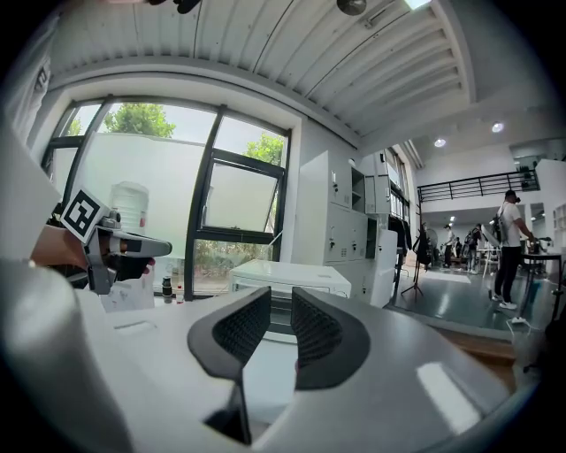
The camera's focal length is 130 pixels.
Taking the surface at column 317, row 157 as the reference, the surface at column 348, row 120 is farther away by 47 centimeters.
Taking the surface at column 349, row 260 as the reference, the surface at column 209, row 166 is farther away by 18 centimeters.
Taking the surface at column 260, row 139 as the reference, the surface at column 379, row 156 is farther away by 85 centimeters.
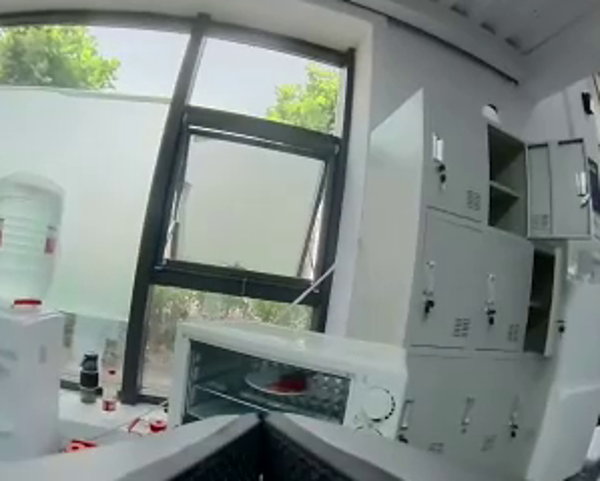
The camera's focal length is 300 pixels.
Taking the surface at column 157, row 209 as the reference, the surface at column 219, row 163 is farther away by 24 centimeters.
